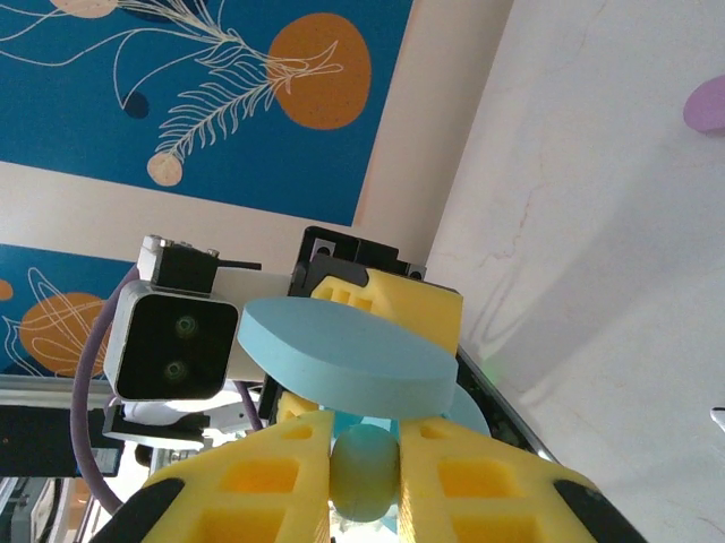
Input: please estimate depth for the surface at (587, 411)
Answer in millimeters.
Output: approx. 418 millimeters
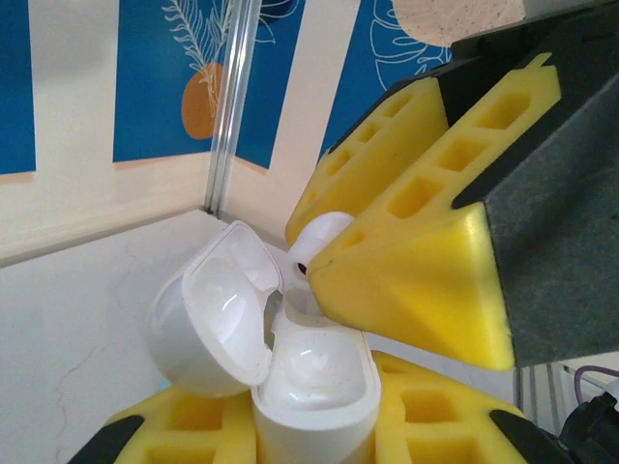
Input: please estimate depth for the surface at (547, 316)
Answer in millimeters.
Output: approx. 63 millimeters
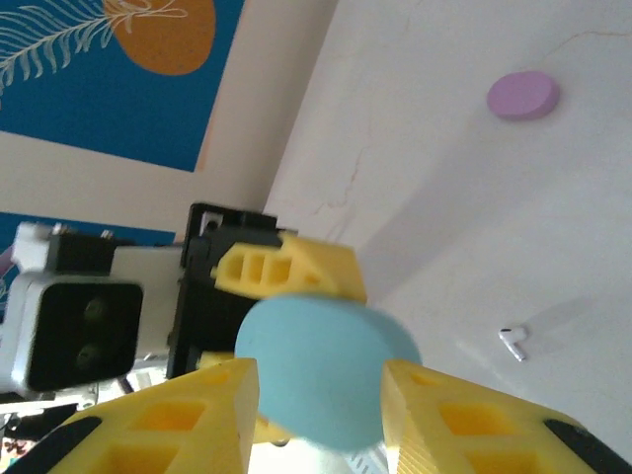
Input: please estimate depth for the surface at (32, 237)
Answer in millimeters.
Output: approx. 156 millimeters
